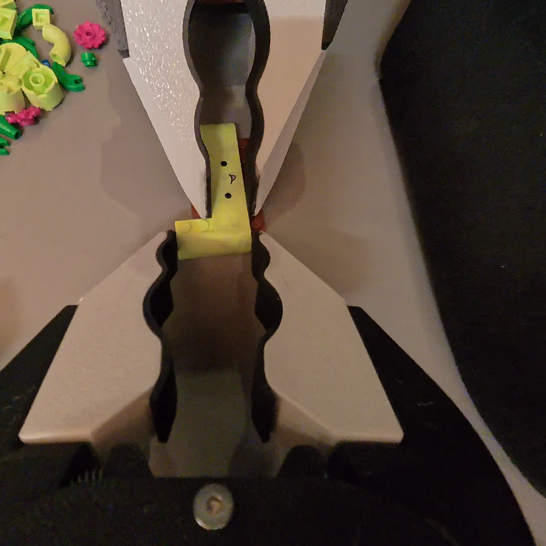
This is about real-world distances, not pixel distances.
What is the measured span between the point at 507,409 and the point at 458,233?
0.072 m

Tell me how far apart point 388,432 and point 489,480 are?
1.6cm

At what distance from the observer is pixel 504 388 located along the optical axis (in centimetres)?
15.1

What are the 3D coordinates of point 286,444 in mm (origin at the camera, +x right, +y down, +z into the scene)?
(2, 37, 75)

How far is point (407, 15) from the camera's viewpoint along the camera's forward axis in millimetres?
180

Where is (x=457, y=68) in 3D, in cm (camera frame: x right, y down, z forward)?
(7.6, -8.7, 16.2)

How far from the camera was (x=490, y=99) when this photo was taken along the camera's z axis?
6.05 inches

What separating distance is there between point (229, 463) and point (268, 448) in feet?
0.055

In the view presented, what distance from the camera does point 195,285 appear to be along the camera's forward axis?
148 mm

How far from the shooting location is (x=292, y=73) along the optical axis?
0.120 metres

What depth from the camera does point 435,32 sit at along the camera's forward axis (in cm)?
16.9

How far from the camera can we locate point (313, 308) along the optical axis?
9.6 cm

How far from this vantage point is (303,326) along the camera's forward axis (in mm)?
90

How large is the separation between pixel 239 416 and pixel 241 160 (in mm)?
114

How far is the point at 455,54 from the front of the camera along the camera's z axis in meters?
0.163

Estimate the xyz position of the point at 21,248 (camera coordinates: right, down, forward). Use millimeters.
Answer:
(-109, -10, 132)
